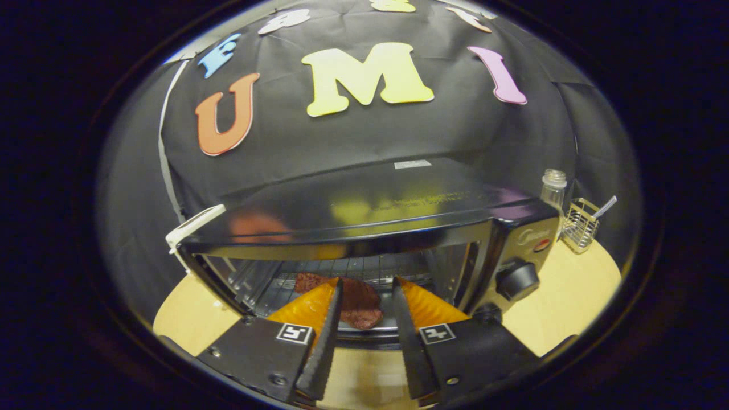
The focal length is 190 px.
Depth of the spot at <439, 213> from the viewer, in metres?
0.102 m.
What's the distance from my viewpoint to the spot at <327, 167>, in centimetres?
48.1 cm.
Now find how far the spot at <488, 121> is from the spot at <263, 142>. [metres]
0.684 m.
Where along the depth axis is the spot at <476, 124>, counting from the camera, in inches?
16.4 in.
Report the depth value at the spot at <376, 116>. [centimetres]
43.6 cm.
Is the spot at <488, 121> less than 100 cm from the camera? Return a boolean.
True
